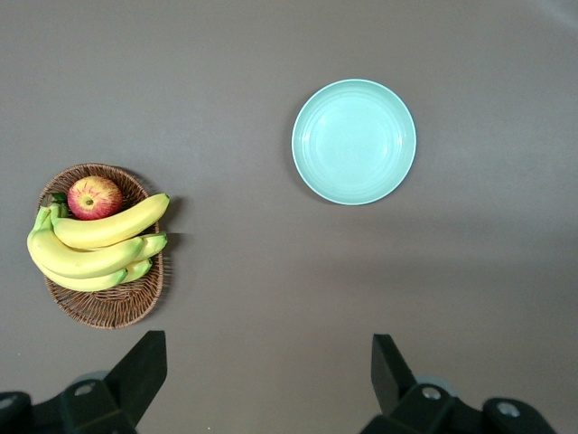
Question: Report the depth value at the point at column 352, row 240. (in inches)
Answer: about 23.7 in

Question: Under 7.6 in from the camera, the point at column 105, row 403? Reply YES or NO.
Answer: YES

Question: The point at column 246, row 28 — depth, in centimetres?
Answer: about 56.4 cm

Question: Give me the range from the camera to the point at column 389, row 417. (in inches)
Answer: about 3.4 in

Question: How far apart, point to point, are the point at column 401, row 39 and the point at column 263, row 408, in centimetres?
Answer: about 68.3 cm

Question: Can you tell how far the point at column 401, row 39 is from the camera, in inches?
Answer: about 22.2 in

